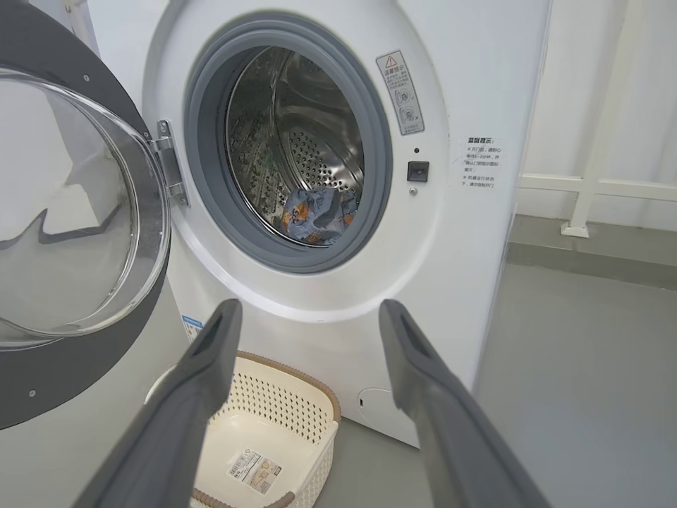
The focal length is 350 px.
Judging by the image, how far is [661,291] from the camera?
0.91 m

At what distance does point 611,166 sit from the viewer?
0.98 m

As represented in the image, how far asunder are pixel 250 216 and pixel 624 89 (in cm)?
94.2

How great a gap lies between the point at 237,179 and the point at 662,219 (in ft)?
3.86

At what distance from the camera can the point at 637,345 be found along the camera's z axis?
2.451 ft

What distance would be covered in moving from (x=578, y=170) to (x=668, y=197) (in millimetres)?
206

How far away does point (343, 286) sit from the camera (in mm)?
486

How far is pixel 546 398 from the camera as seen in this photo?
0.64m

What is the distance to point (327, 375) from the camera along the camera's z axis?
561 millimetres

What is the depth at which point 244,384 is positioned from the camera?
1.985 feet

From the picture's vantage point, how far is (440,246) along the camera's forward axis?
0.38 m

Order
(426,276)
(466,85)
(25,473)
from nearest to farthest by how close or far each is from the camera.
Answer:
(466,85) < (426,276) < (25,473)

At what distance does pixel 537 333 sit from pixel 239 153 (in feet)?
2.35

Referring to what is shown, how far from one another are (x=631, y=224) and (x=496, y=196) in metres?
1.03

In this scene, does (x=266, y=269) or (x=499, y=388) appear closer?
(x=266, y=269)

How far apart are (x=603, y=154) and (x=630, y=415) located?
2.110 feet

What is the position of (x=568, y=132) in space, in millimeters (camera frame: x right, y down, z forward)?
(603, -322, 973)

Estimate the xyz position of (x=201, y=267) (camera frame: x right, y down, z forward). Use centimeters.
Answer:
(-24.1, 2.3, 58.4)

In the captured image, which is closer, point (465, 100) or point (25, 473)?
point (465, 100)

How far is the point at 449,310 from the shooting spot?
0.41 meters

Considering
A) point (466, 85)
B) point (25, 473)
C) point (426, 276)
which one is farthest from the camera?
point (25, 473)

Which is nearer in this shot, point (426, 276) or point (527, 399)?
point (426, 276)

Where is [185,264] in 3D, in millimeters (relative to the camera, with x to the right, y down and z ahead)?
(-280, 19, 604)
